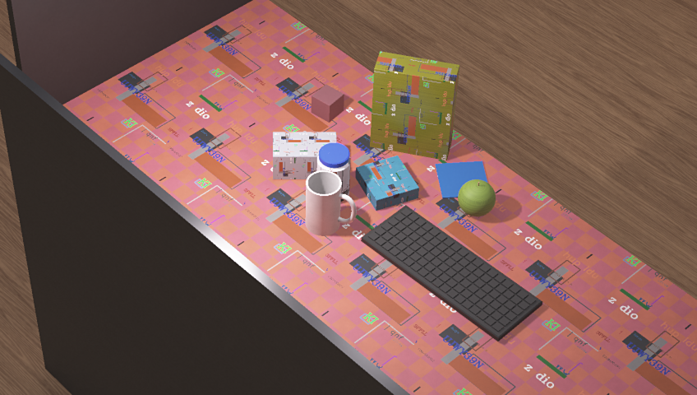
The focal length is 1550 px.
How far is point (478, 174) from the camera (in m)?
3.223
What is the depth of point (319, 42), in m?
3.510
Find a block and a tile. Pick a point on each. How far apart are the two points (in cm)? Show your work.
Block: pixel (327, 103), depth ≈ 329.2 cm
Tile: pixel (458, 176), depth ≈ 321.6 cm
Offset in the image plane ≈ 31.3 cm
Depth offset = 329.2 − 321.6 = 7.6 cm
Straight-line distance = √(offset in the image plane² + depth offset²) = √(31.3² + 7.6²) = 32.2 cm
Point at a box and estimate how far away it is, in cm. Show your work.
Pixel: (413, 105)
Opposite edges: (372, 98), (454, 113)
Size in pixels = √((454 − 372)² + (113 − 98)²) = 83 px
Physical size ≈ 17.0 cm
Depth = focal length × physical size / size in pixels = 1550 × 17.0 / 83 = 317.5 cm
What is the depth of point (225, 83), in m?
3.402
